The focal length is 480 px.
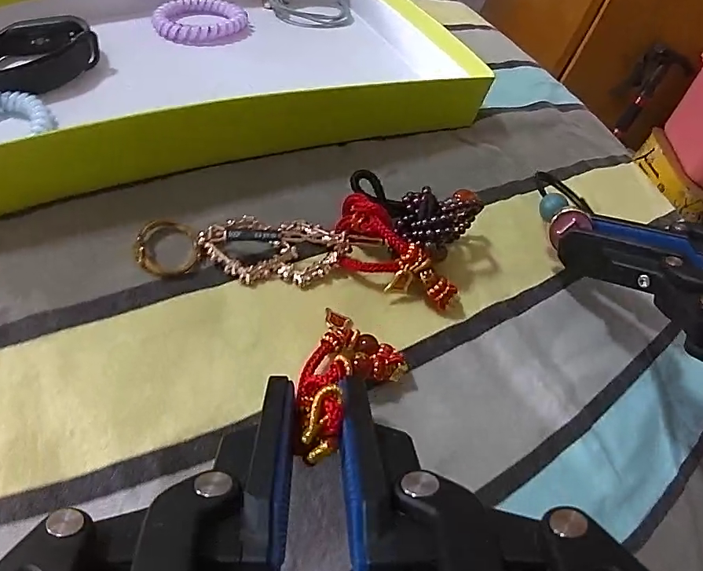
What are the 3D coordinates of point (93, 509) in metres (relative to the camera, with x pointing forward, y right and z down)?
(0.102, -0.065, 0.059)

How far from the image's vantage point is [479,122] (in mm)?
246

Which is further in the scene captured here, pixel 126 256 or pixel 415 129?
pixel 415 129

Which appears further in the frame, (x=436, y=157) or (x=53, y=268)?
(x=436, y=157)

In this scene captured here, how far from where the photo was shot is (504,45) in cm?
33.1

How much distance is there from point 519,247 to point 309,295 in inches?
3.90

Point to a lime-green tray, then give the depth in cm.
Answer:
(184, 135), 15.5 cm

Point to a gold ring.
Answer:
(162, 248)

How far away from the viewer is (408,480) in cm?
8.0

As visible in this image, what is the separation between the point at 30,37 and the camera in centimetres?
18.0

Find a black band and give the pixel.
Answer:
[34, 56]

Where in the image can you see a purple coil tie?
(199, 18)

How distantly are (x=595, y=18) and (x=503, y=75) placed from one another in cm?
67.5

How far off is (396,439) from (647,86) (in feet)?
3.269

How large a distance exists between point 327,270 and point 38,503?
0.385 ft

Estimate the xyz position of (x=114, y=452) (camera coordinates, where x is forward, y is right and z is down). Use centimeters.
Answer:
(11.2, -6.2, 4.5)

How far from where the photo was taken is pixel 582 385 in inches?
6.55

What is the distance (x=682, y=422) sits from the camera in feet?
0.560

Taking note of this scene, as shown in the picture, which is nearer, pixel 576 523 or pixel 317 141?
pixel 576 523

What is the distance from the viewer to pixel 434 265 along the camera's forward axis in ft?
0.592

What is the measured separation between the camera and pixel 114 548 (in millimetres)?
61
